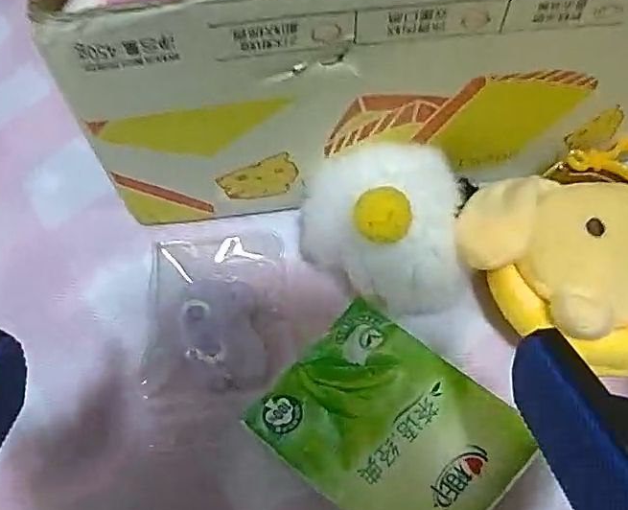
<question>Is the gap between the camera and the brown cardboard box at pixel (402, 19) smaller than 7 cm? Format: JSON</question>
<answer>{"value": false}</answer>
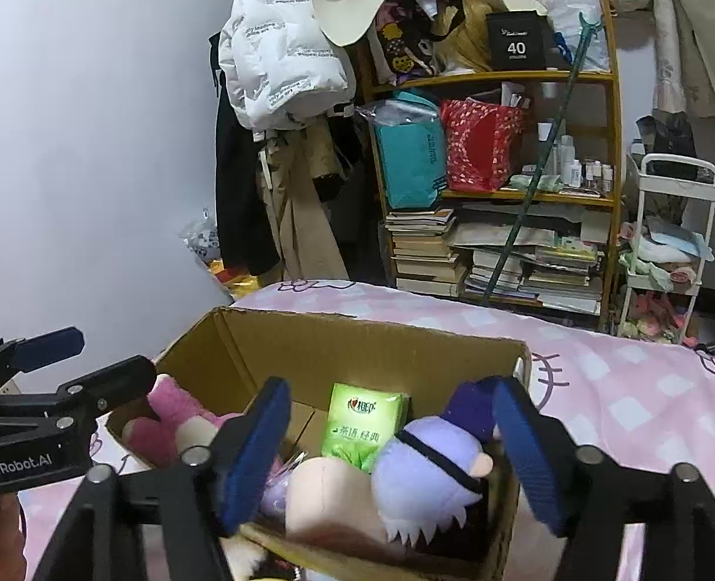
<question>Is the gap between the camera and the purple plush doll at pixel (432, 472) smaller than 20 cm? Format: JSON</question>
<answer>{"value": true}</answer>
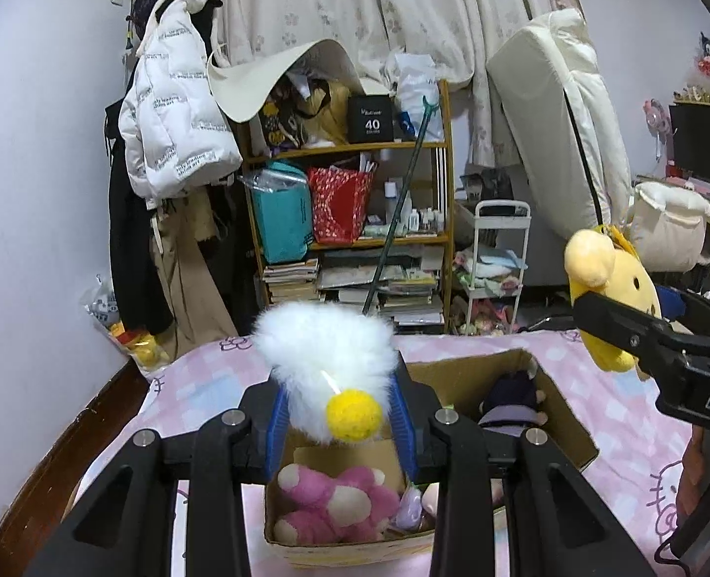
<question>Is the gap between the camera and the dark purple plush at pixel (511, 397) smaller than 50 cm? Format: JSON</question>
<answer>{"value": true}</answer>
